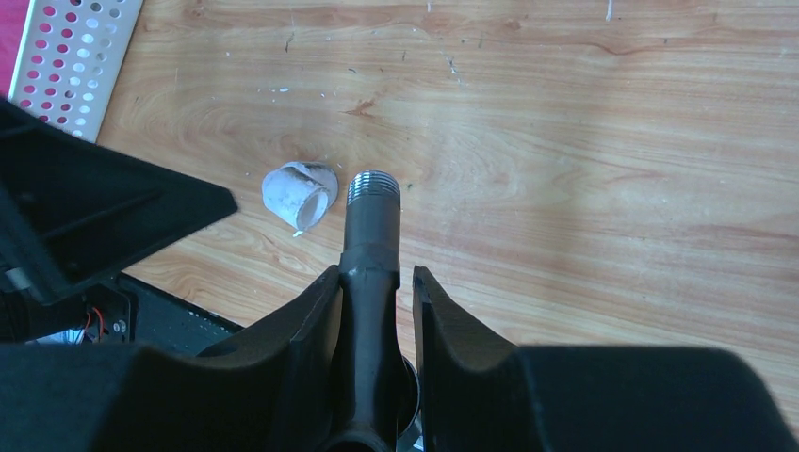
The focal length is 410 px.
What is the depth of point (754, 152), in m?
0.193
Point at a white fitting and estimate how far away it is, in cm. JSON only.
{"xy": [301, 185], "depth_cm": 25.4}
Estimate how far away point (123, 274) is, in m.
0.443
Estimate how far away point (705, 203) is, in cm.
20.4
